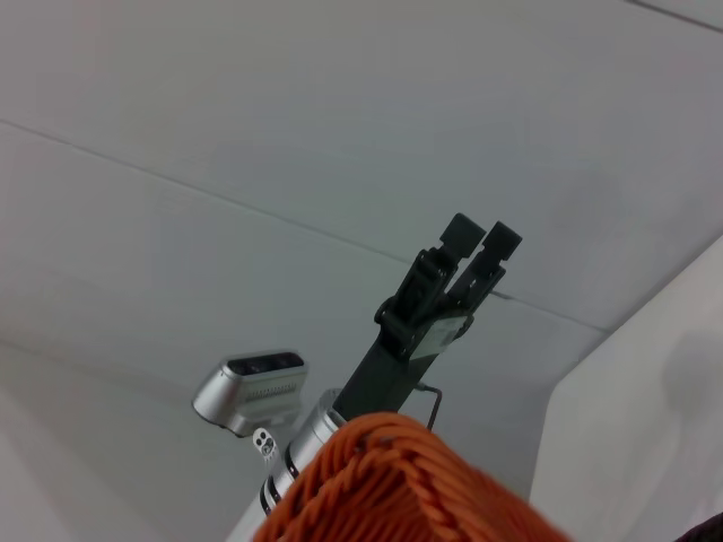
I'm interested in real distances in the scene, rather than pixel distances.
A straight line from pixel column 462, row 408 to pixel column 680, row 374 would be 38.6cm long.
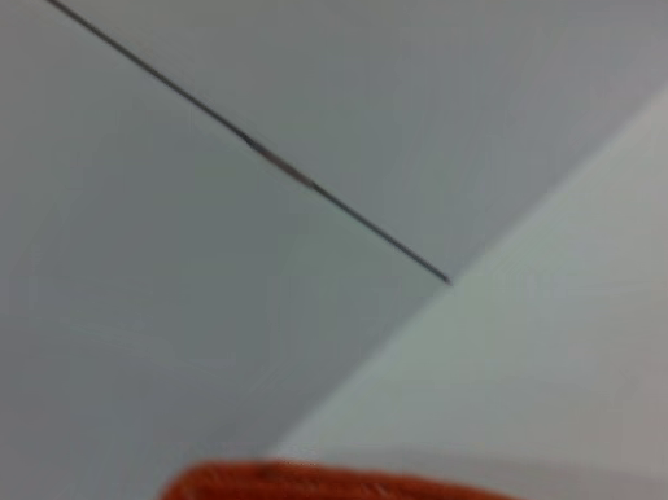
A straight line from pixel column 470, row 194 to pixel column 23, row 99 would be 24.8cm long.
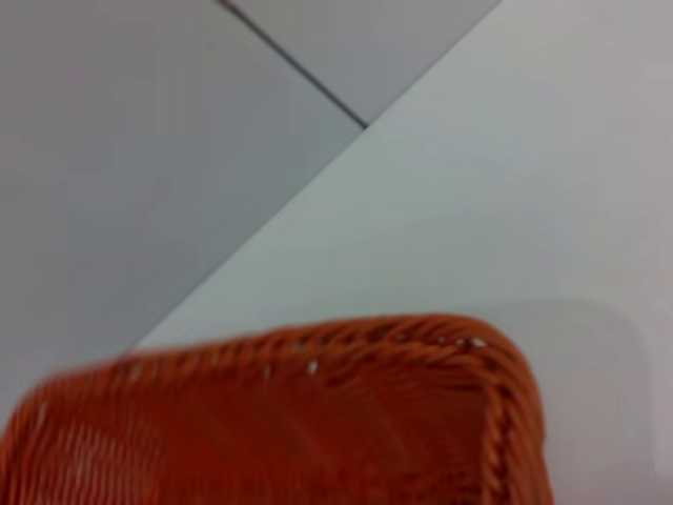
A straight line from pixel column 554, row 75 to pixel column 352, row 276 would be 16.7cm long.
